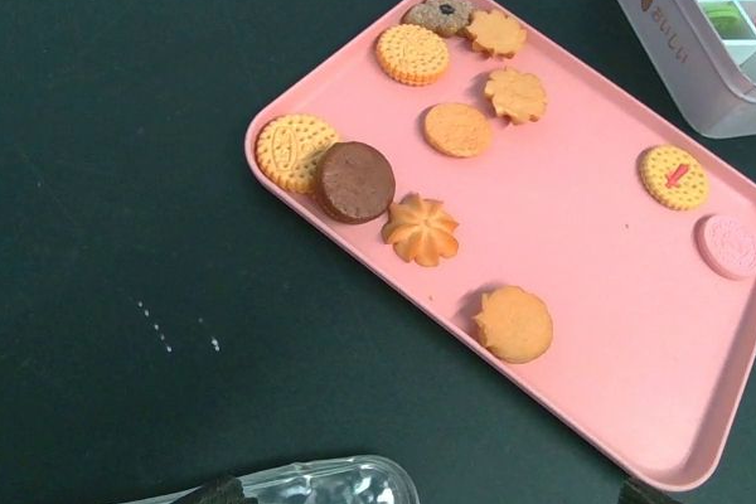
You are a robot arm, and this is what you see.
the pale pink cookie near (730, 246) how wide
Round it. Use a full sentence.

To fit around the pale pink cookie near (730, 246), the fingers should spread 2 inches.

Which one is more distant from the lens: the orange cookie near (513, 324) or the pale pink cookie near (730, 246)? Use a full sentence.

For the orange cookie near (513, 324) versus the pale pink cookie near (730, 246), the deeper object is the pale pink cookie.

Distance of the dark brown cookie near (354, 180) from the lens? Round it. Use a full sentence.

Looking through the camera, the dark brown cookie near (354, 180) is about 11 inches away.

